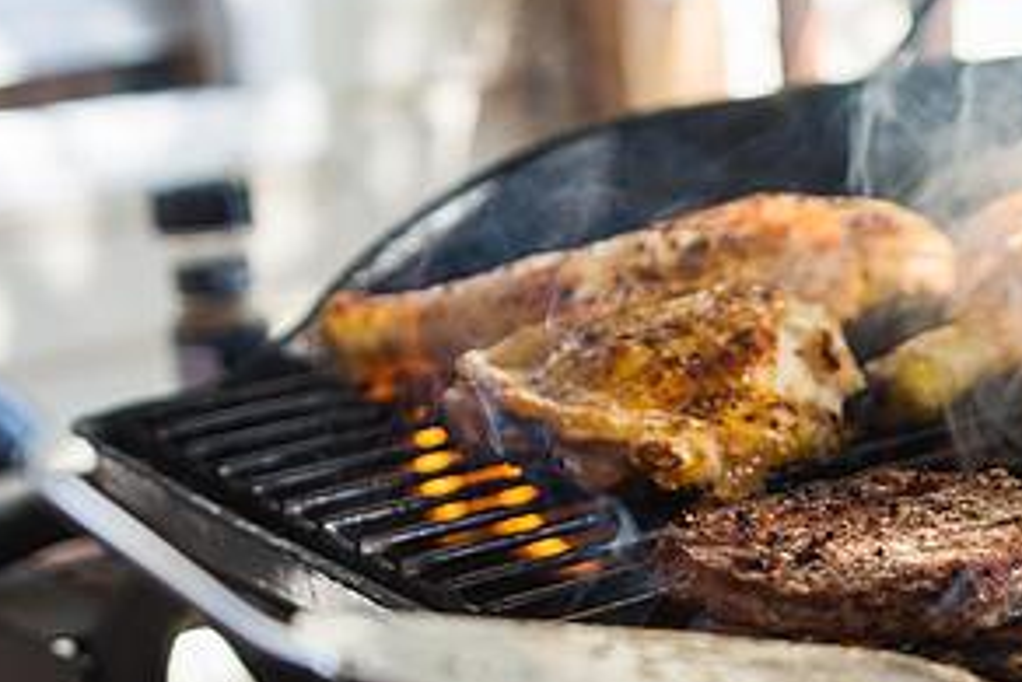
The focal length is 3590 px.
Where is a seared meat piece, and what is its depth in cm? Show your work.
Position in the image: (656, 264)
Opposite edges: (320, 334), (943, 236)
Span in pixels = sqrt((943 - 320)^2 + (334 - 236)^2) = 631 px
Actual span: about 19.0 cm
Distance = focal length * actual span / span in pixels = 3590 * 19.0 / 631 = 108.1 cm
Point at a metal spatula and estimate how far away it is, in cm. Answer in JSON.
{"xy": [537, 652], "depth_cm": 69.5}
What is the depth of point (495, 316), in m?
1.066
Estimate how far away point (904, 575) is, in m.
0.863
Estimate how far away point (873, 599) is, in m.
0.858
